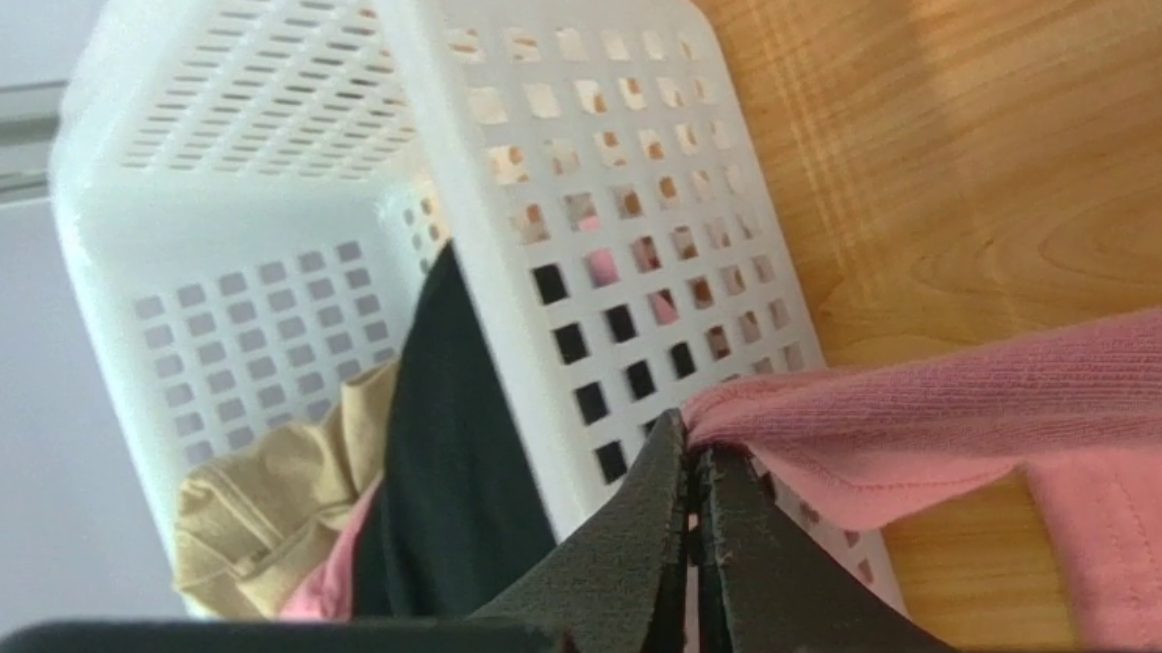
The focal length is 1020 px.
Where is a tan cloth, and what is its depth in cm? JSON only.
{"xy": [267, 500], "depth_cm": 33.9}
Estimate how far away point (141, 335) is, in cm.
34.3
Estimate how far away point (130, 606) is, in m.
0.358
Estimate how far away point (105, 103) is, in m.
0.271
